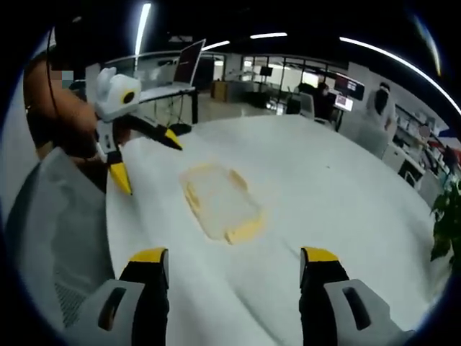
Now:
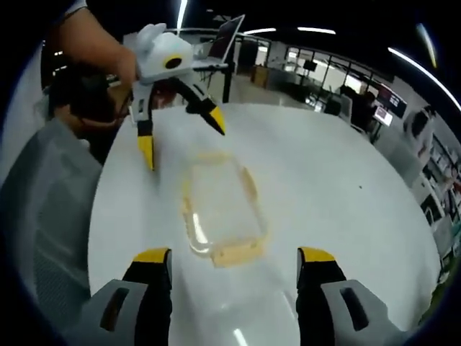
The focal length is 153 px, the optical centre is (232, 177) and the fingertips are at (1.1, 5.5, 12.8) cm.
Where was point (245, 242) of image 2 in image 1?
[248, 222]
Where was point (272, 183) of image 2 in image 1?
[256, 178]
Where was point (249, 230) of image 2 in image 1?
[248, 213]
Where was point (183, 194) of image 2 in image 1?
[188, 199]
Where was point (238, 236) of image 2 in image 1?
[240, 219]
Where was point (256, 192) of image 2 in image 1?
[246, 185]
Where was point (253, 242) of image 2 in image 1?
[253, 221]
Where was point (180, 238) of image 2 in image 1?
[196, 230]
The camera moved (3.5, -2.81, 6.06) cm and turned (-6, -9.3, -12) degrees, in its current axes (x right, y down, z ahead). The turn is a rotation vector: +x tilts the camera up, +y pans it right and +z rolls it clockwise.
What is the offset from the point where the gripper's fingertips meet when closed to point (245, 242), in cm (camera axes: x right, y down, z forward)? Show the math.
Match in image 1: (248, 222)
Lens distortion: too large to triangulate
Depth by eye ~ 18.8 cm
Right of the camera ~ 1.8 cm
Down from the camera ~ 8.6 cm
Offset = (right, down, depth) - fingertips = (1.8, 8.6, 18.8) - (1.1, 5.5, 12.8) = (0.7, 3.1, 6.0) cm
Would the fingertips close on that exact spot? no
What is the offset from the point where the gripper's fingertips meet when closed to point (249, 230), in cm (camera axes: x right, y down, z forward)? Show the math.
Match in image 1: (248, 213)
Lens distortion: small
Corrected for the turn = (248, 213) rotated by (6, 9.3, 12) degrees = (267, 202)
Parallax in y = 202 - 230 = -28 px
Pixels from centre = 202 - 177 = 25 px
Depth = (focal length * move down - pixels from centre * move ahead) / parallax = (153 * (-2.81) - 25 * 6.06) / (-28) = (-429.93 - 151.5) / (-28) = -581.43 / (-28) = 20.8 cm
Right of the camera ~ 2.4 cm
Down from the camera ~ 7.6 cm
Offset = (right, down, depth) - fingertips = (2.4, 7.6, 20.8) - (1.1, 5.5, 12.8) = (1.3, 2.1, 8.0) cm
Would the fingertips close on that exact spot? no
